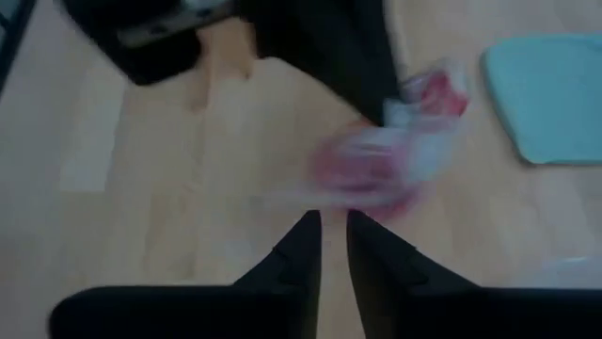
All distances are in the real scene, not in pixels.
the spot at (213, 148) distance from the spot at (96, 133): 11.4 cm
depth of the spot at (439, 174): 28.4 cm
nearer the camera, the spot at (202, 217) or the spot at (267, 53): The spot at (267, 53)
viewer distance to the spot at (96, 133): 28.8 cm
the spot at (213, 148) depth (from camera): 28.6 cm
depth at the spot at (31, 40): 32.6 cm
